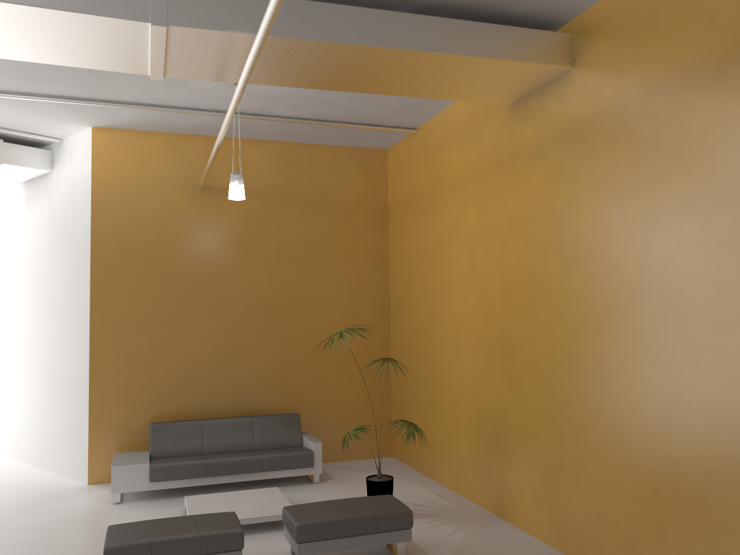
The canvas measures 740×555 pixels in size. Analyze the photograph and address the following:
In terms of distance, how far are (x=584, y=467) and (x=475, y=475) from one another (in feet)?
6.25

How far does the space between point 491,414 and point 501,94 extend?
3.18m

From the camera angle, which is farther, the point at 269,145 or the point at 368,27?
the point at 269,145

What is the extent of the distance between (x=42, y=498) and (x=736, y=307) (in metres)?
7.31

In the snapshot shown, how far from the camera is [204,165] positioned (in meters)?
8.62

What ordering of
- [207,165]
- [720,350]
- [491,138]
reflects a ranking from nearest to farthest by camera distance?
[720,350] < [491,138] < [207,165]

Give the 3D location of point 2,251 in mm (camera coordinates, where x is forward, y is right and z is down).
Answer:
(10011, -5740, -412)

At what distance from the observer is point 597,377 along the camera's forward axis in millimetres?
5050

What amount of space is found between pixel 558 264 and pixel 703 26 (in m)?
2.13

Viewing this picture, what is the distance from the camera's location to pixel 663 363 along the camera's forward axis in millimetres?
4410

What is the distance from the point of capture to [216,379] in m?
8.51

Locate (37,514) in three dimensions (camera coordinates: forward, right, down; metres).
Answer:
(6.74, -3.50, 2.50)

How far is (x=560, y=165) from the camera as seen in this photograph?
5.52 metres

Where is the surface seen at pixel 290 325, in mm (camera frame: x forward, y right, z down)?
(8877, -1096, 666)

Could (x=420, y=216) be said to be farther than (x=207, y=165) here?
Yes

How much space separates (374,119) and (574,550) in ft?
17.4

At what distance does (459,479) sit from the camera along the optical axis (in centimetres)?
728

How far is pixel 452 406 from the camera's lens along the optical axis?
7.46 meters

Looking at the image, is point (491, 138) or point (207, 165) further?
point (207, 165)

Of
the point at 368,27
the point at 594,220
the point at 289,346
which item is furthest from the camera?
the point at 289,346

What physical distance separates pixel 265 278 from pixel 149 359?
1.84 m

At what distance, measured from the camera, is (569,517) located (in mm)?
5375

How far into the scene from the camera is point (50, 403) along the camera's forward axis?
8.70 m
